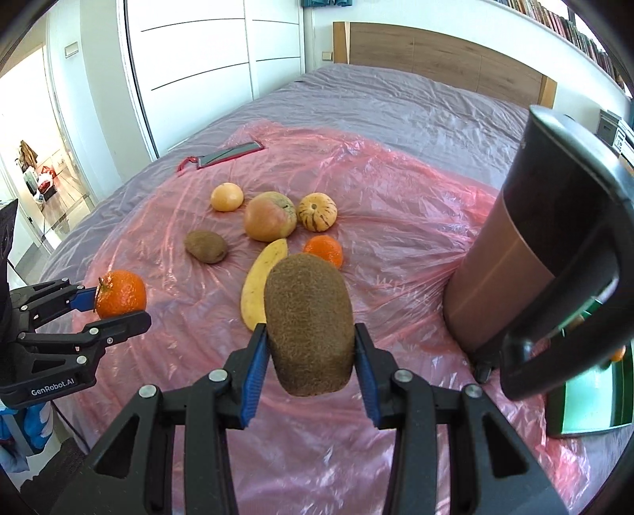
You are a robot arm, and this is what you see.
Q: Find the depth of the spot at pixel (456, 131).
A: about 61.2 cm
